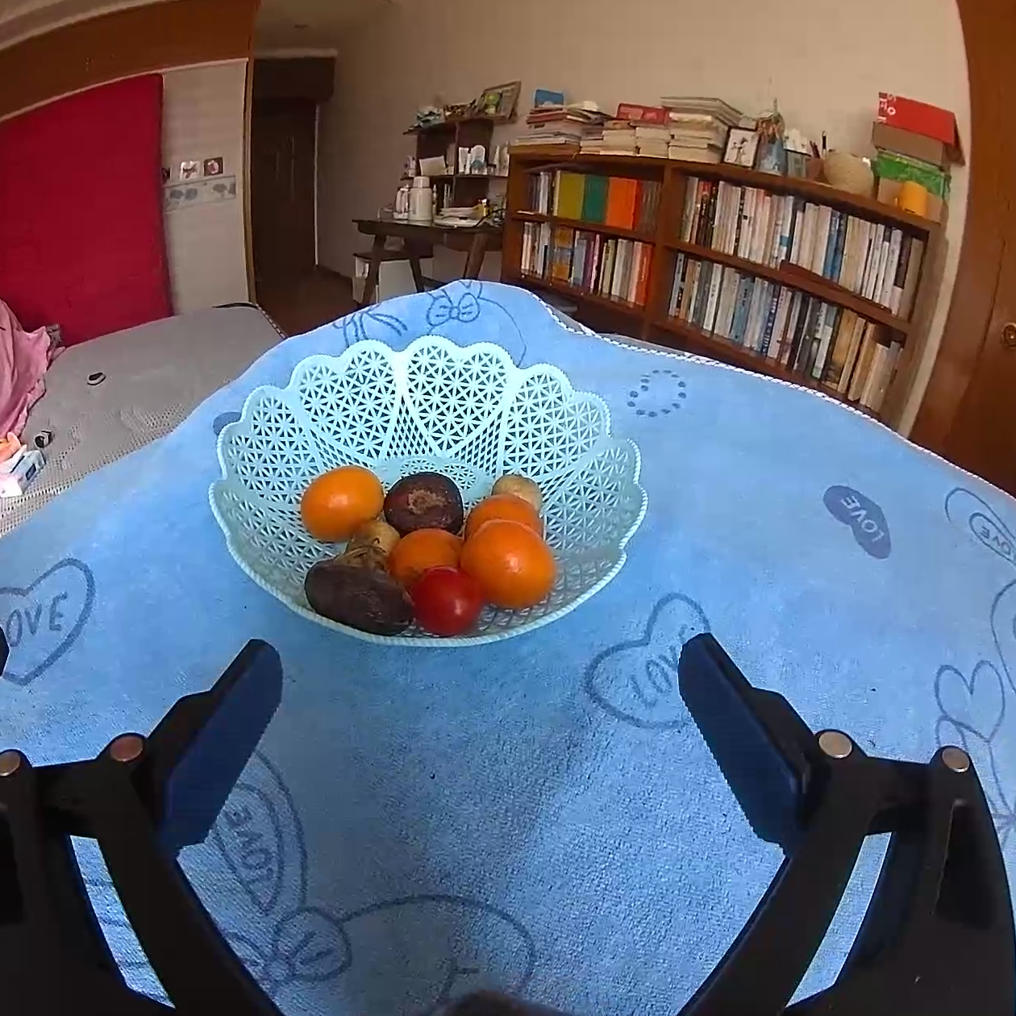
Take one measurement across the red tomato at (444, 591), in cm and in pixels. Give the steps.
Physical size ≈ 2.7 cm
Opposite edges: (439, 568), (455, 635)
Size in the image = √((455 - 439)² + (635 - 568)²) = 69 px
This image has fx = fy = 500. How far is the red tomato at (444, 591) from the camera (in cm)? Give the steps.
Depth = focal length · physical size / size in the image = 500 · 2.7 / 69 = 19.6 cm
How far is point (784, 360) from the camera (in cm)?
115.8
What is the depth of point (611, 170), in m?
1.454
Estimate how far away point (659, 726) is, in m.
0.184
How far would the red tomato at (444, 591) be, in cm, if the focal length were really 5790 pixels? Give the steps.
Depth = focal length · physical size / size in the image = 5790 · 2.7 / 69 = 226.6 cm
